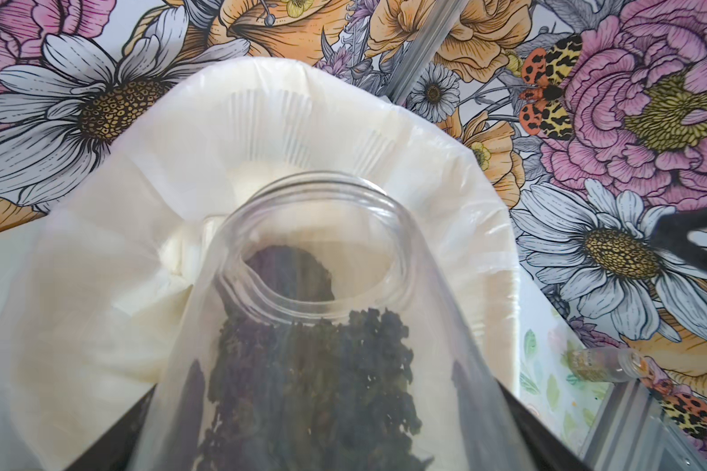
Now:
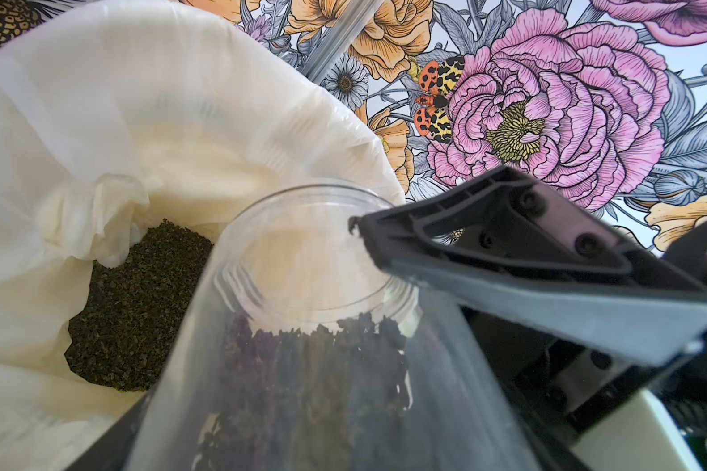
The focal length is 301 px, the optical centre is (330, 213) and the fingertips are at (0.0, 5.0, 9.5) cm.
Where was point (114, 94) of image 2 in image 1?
[213, 146]
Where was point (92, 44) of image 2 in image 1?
[193, 108]
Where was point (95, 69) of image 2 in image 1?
[197, 128]
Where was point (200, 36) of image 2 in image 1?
[280, 82]
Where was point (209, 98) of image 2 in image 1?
[293, 135]
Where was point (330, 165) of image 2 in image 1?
[417, 181]
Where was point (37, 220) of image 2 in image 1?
[163, 259]
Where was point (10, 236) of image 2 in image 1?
[143, 273]
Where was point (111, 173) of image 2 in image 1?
[214, 213]
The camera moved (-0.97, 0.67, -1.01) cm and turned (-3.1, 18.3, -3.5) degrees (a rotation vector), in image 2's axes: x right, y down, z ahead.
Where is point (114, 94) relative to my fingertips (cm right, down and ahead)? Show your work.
In image 1: (213, 146)
Lens distortion: small
Corrected for the turn = (213, 146) rotated by (3.1, -18.3, 3.5) degrees = (85, 101)
Disparity in x = 85 − 114 = -29 px
Pixels from centre = 85 − 330 = -245 px
Depth = (focal length × move right − pixels from centre × move ahead) / disparity = (301 × (-0.97) − (-245) × (-1.01)) / (-29) = (-291.97 − 247.45) / (-29) = -539.42 / (-29) = 18.6 cm
Right of the camera ≈ -13.3 cm
Down from the camera ≈ -6.9 cm
From the fingertips = (right, down, depth) − fingertips = (-13.3, -6.9, 18.6) − (0.0, 5.0, 9.5) = (-13.3, -11.9, 9.1) cm
Would the fingertips close on that exact spot? no
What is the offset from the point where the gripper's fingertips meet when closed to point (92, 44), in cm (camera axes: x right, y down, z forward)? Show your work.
In image 1: (193, 108)
Lens distortion: small
Corrected for the turn = (193, 108) rotated by (3.1, -18.3, 3.5) degrees = (56, 48)
Disparity in x = 56 − 92 = -36 px
Pixels from centre = 56 − 330 = -274 px
Depth = (focal length × move right − pixels from centre × move ahead) / disparity = (301 × (-0.97) − (-274) × (-1.01)) / (-36) = (-291.97 − 276.74) / (-36) = -568.71 / (-36) = 15.8 cm
Right of the camera ≈ -12.5 cm
Down from the camera ≈ -8.3 cm
From the fingertips = (right, down, depth) − fingertips = (-12.5, -8.3, 15.8) − (0.0, 5.0, 9.5) = (-12.5, -13.3, 6.3) cm
Would the fingertips close on that exact spot? no
